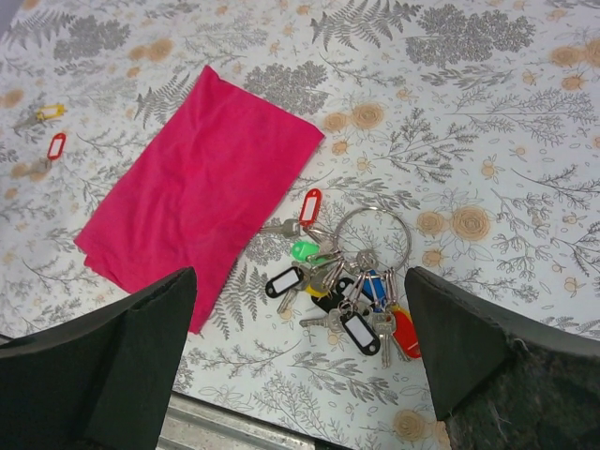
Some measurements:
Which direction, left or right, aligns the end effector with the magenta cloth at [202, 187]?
Left.

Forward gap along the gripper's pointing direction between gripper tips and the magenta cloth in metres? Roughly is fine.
About 0.25 m.

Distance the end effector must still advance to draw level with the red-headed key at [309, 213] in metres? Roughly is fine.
About 0.21 m.

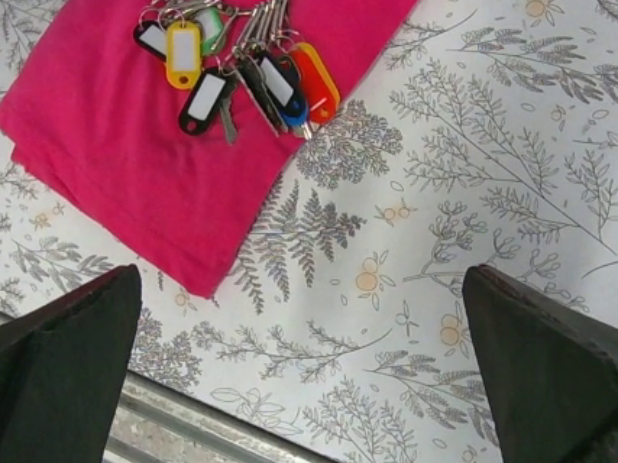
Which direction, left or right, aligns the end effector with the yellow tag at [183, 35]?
Left.

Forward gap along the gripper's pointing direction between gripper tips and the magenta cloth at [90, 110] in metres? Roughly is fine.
About 0.22 m.

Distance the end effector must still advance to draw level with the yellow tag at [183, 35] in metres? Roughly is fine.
About 0.24 m.

